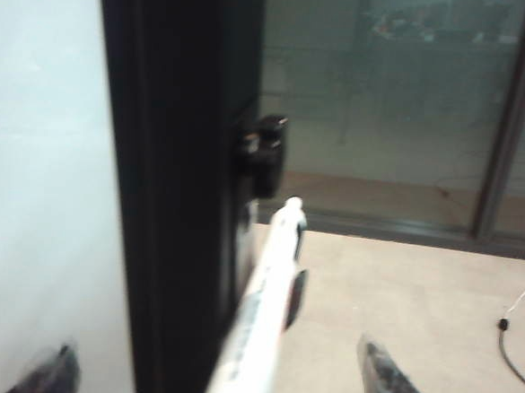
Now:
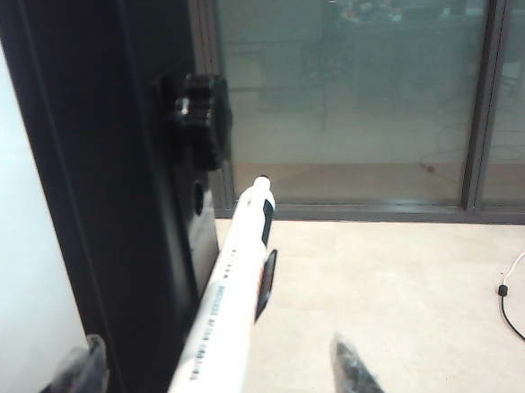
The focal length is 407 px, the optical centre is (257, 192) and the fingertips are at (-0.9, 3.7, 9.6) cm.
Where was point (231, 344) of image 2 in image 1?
[263, 353]
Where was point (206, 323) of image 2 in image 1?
[242, 333]
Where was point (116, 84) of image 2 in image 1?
[205, 124]
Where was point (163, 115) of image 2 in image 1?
[234, 149]
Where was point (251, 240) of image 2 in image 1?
[284, 260]
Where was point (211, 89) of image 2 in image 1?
[276, 132]
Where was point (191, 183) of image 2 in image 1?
[243, 205]
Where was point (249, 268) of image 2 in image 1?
[281, 286]
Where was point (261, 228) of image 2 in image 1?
[293, 248]
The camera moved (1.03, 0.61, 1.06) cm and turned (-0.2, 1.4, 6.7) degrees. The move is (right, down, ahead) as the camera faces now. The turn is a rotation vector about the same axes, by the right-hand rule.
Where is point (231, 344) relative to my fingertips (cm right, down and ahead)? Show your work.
Match in image 1: (263, 353)
Lens distortion: small
Without the rotation = (263, 353) rotated by (0.2, -1.4, -6.7) degrees = (272, 350)
Disparity in x = 272 - 231 = 41 px
Pixels from centre = 272 - 257 = 15 px
Depth = (focal length · move right - pixels from centre · move ahead) / disparity = (407 · 1.03 - 15 · 1.06) / 41 = (419.21 - 15.9) / 41 = 403.31 / 41 = 9.8 cm
Right of the camera = (x - centre x) · depth / focal length = (231 - 257) · 9.8 / 407 = -0.6 cm
Down from the camera = (y - centre y) · depth / focal length = (344 - 192) · 9.8 / 407 = 3.7 cm
From the fingertips = (right, down, depth) - fingertips = (-0.6, 3.7, 9.8) - (-0.9, 3.7, 9.6) = (0.3, 0.0, 0.2) cm
Would the fingertips close on that exact spot? yes
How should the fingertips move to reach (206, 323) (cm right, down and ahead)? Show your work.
Match in image 1: (242, 333)
Lens distortion: small
Without the rotation = (242, 333) rotated by (0.2, -1.4, -6.7) degrees = (249, 333)
Disparity in x = 249 - 206 = 43 px
Pixels from centre = 249 - 257 = -8 px
Depth = (focal length · move right - pixels from centre · move ahead) / disparity = (407 · 1.03 - (-8) · 1.06) / 43 = (419.21 - (-8.48)) / 43 = 427.69 / 43 = 9.9 cm
Right of the camera = (x - centre x) · depth / focal length = (206 - 257) · 9.9 / 407 = -1.2 cm
Down from the camera = (y - centre y) · depth / focal length = (323 - 192) · 9.9 / 407 = 3.2 cm
From the fingertips = (right, down, depth) - fingertips = (-1.2, 3.2, 9.9) - (-0.9, 3.7, 9.6) = (-0.3, -0.5, 0.3) cm
Would the fingertips close on that exact spot? maybe
